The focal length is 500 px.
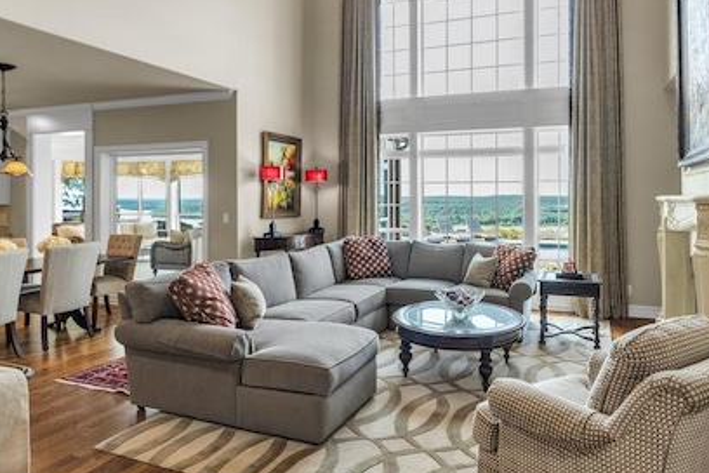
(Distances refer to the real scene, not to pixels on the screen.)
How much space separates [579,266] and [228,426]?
14.3ft

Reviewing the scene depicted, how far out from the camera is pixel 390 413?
3.10 metres

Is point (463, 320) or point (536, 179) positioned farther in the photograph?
point (536, 179)

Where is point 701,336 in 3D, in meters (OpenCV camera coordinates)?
(1.18, 0.34, 1.57)

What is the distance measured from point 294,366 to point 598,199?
14.2 ft

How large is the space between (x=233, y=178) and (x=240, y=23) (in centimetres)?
184

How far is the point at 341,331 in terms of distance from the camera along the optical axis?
3167mm

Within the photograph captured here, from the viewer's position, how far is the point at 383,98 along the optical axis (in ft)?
23.0

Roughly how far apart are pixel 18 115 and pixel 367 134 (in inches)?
191

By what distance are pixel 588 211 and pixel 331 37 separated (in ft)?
14.2

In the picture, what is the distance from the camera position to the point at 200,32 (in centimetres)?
552

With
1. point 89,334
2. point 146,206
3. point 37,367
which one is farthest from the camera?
point 146,206

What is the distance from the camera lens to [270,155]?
6578 millimetres

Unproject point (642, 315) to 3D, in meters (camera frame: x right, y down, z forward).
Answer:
(3.33, 0.91, 5.43)

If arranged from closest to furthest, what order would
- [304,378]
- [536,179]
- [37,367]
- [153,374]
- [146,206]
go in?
[304,378] → [153,374] → [37,367] → [536,179] → [146,206]

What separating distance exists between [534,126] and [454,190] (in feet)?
4.45

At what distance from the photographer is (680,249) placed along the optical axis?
3461 millimetres

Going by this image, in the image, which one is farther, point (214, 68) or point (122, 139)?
point (122, 139)

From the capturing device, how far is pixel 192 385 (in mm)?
3043

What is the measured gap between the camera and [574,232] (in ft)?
18.7

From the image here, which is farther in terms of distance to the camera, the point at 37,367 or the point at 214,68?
the point at 214,68

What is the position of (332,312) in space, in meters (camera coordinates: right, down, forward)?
(-0.15, 0.61, 4.15)

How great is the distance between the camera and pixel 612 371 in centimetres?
154
